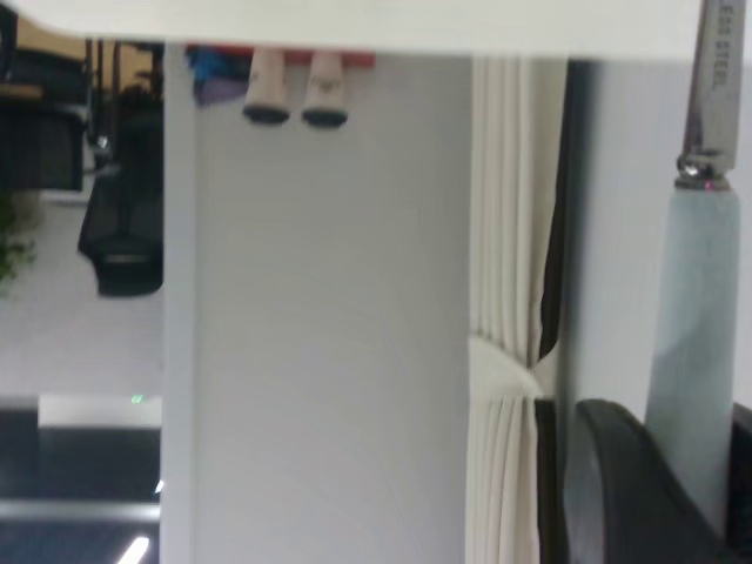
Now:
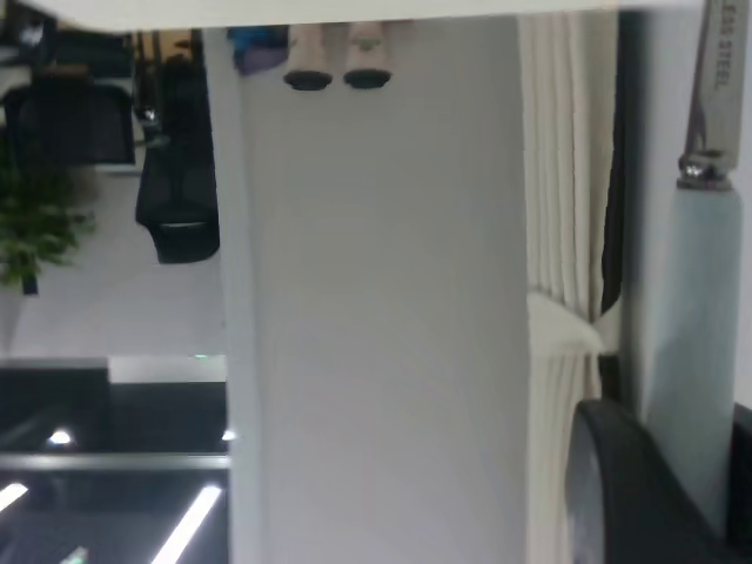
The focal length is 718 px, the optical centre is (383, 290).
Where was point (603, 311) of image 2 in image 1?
[540, 357]
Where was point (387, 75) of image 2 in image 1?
[344, 116]
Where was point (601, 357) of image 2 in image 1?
[537, 403]
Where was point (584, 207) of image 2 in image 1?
[527, 254]
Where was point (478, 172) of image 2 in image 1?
[427, 216]
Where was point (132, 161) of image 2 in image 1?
[79, 189]
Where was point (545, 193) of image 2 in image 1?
[491, 239]
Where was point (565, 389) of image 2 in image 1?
[502, 434]
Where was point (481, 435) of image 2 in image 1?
[417, 478]
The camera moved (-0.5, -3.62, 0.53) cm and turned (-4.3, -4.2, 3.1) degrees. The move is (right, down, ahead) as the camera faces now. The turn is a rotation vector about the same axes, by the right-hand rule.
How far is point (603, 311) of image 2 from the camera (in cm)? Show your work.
Same point in image 1: (540, 357)
Lens distortion: small
Without the rotation = (540, 357) rotated by (4.3, 4.2, -3.1) degrees = (597, 294)
Disparity in y = 294 - 311 = -17 px
Pixels from centre = 294 - 290 = 4 px
Depth = (focal length * move down - pixels from centre * move ahead) / disparity = (718 * (-3.62) - 4 * 0.53) / (-17) = (-2599.16 - 2.12) / (-17) = -2601.28 / (-17) = 153.0 cm
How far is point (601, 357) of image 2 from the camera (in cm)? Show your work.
Same point in image 1: (537, 403)
Lens distortion: small
Without the rotation = (537, 403) rotated by (4.3, 4.2, -3.1) degrees = (596, 340)
Disparity in y = 340 - 357 = -17 px
Pixels from centre = 340 - 290 = 50 px
Depth = (focal length * move down - pixels from centre * move ahead) / disparity = (718 * (-3.62) - 50 * 0.53) / (-17) = (-2599.16 - 26.5) / (-17) = -2625.66 / (-17) = 154.5 cm
